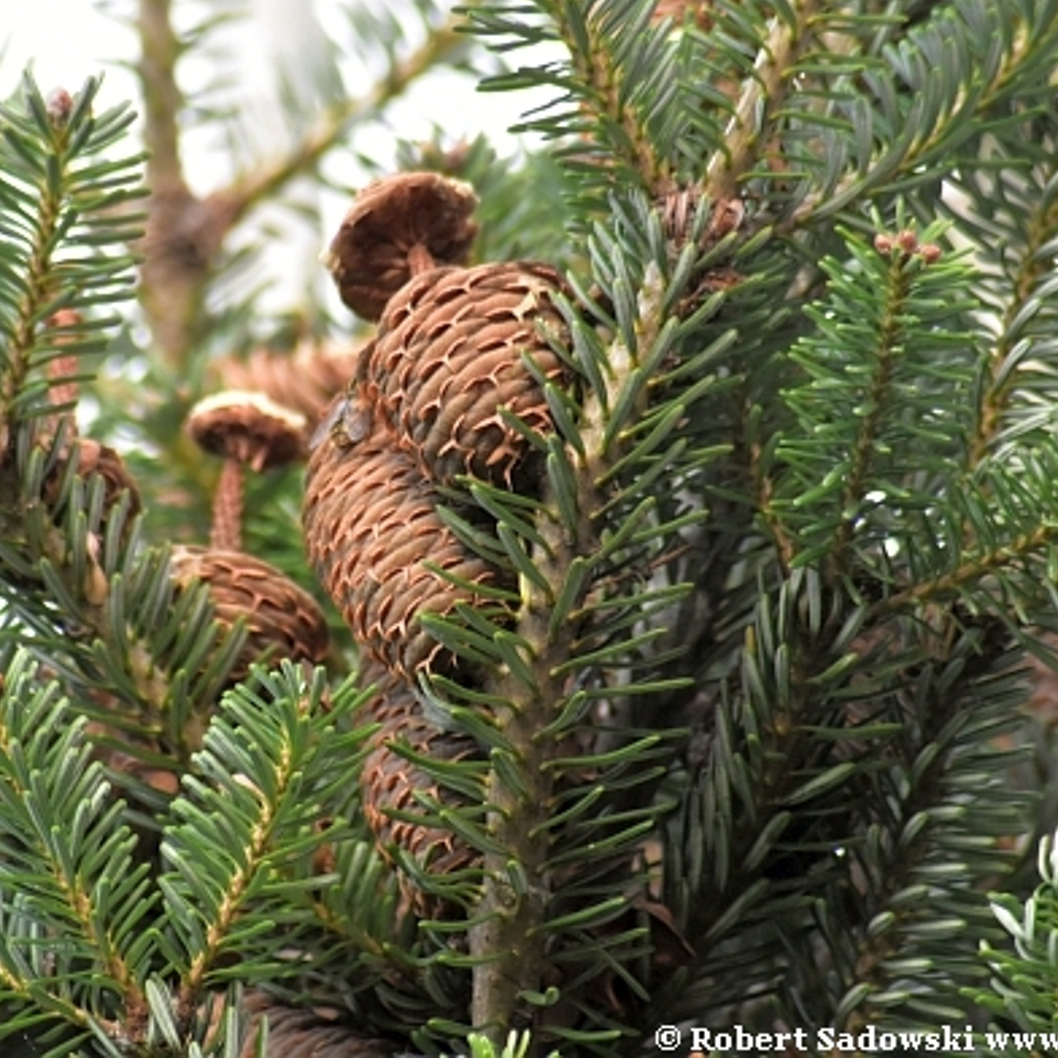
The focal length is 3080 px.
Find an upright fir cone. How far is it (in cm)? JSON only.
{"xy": [384, 541], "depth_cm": 62.5}
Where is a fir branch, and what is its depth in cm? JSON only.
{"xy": [578, 638], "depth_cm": 60.6}
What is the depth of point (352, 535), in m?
0.635
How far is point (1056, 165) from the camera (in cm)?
68.1
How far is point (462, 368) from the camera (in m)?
0.614
